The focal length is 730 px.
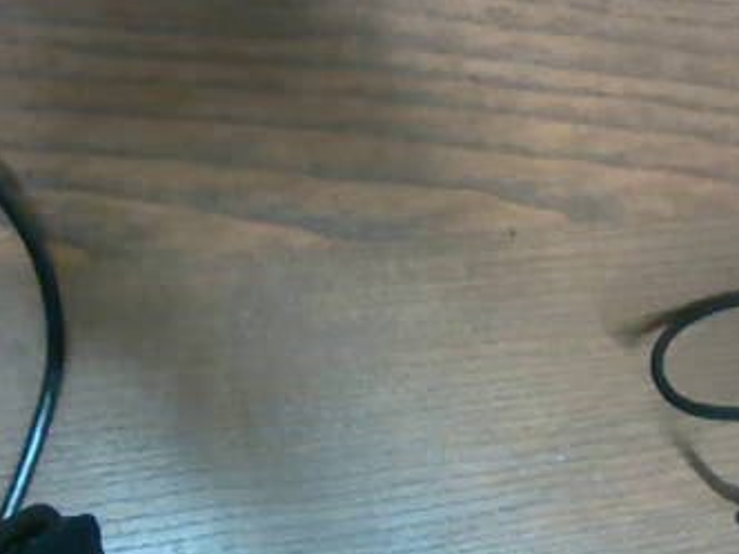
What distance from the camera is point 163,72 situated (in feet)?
0.77

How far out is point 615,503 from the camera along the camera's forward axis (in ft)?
0.83

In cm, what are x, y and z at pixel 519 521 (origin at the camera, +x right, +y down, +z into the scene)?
(5.2, 8.5, 24.5)

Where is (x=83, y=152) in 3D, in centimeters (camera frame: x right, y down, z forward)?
(-8.7, -3.8, 22.9)

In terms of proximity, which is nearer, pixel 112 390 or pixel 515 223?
pixel 112 390

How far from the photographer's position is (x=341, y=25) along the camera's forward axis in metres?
0.25

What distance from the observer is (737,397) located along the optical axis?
0.27m

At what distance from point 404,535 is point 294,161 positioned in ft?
0.42

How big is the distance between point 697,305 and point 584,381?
0.06 metres

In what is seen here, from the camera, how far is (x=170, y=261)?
23.1cm

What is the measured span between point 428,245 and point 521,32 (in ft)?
0.29

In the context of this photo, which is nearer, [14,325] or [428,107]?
[14,325]

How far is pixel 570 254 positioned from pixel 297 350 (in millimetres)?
104

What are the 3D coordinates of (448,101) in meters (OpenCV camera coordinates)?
(0.028, -0.062, 0.254)

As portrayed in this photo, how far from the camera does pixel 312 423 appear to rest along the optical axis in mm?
235

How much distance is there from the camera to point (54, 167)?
0.23m

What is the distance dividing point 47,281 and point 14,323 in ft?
0.05

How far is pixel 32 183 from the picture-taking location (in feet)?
0.74

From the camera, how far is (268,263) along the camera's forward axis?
0.777 ft

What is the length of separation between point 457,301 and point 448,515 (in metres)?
0.07

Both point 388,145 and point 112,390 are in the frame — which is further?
point 388,145
